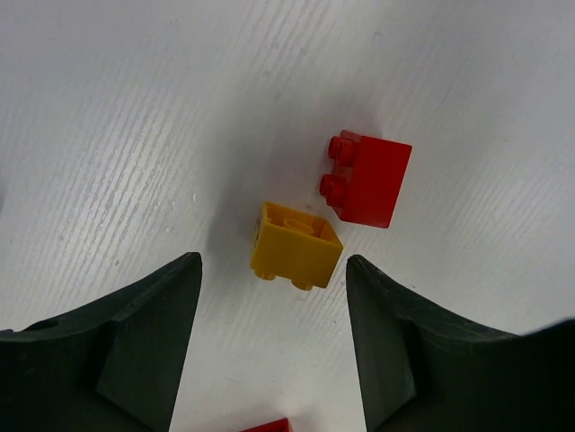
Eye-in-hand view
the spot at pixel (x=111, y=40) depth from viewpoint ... 5 in
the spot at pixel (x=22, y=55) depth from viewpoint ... 5 in
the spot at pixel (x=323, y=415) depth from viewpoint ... 8 in
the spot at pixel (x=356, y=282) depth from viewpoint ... 5 in
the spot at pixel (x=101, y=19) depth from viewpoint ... 5 in
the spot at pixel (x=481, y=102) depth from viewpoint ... 6 in
